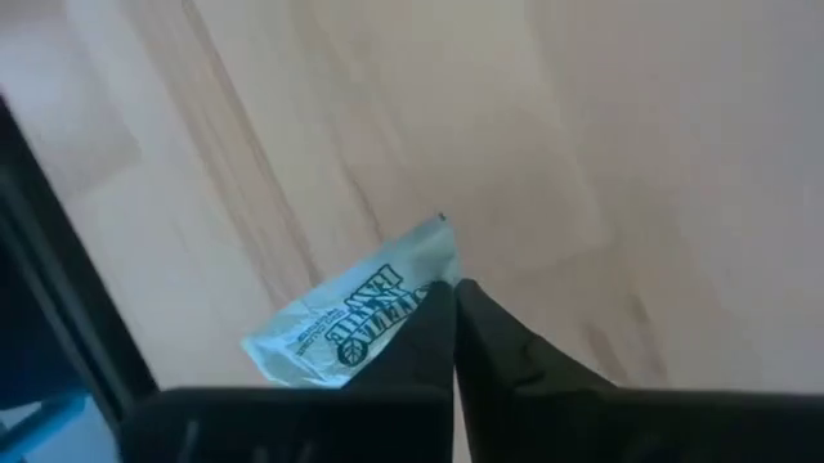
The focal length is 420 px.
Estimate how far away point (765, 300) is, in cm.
12.6
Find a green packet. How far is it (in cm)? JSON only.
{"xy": [327, 335], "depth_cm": 11.5}
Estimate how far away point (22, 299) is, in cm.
19.2
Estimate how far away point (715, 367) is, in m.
0.13
